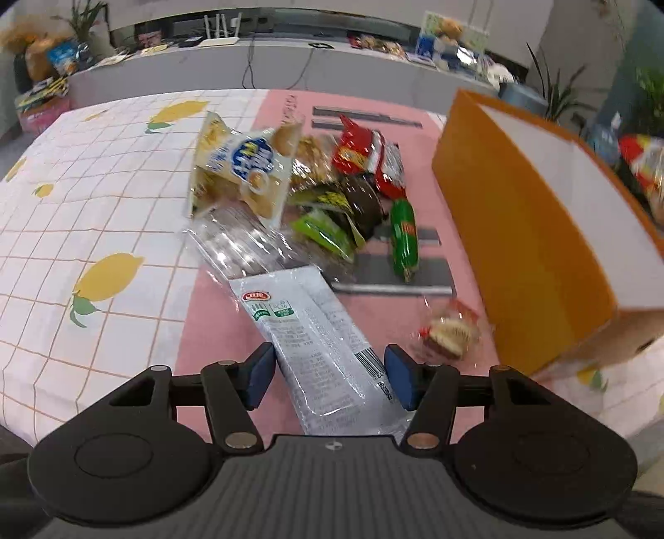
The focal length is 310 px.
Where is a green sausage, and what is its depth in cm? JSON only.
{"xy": [404, 236], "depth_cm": 24.8}
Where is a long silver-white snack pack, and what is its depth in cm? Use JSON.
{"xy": [309, 336], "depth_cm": 15.3}
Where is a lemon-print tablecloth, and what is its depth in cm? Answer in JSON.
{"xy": [83, 216], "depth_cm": 25.1}
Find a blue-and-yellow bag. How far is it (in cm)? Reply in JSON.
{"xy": [245, 166], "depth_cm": 23.1}
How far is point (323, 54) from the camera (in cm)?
114.8
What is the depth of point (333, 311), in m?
0.17
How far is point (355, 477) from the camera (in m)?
0.05
